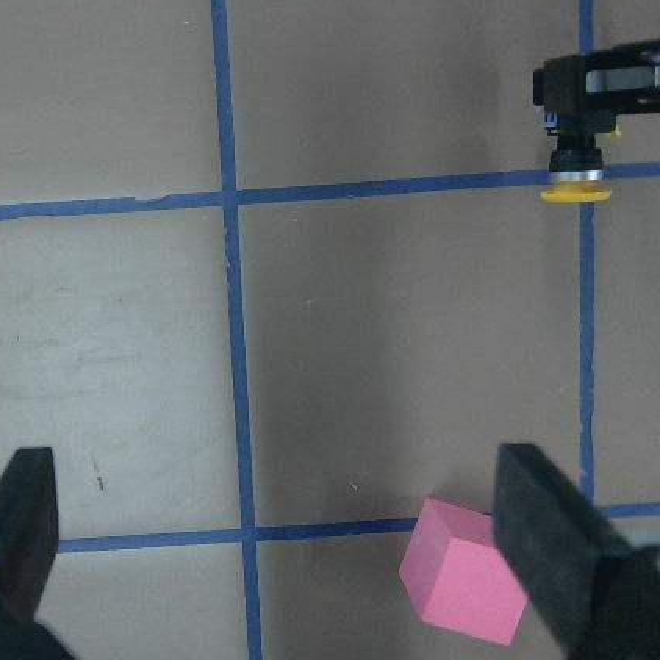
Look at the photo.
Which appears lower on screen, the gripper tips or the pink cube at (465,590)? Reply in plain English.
The pink cube at (465,590) is lower in the photo.
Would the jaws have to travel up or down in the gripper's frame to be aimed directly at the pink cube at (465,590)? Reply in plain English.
In the gripper's own frame, the vertical direction toward the pink cube at (465,590) is down.
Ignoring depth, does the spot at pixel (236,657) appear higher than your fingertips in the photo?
No.
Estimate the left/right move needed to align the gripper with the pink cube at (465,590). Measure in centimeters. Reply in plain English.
The left-right offset of the pink cube at (465,590) with respect to the end effector is 13.4 cm to the right.
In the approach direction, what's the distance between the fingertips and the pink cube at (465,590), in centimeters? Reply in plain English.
The approach depth from the fingertips to the pink cube at (465,590) is about 26.1 cm.
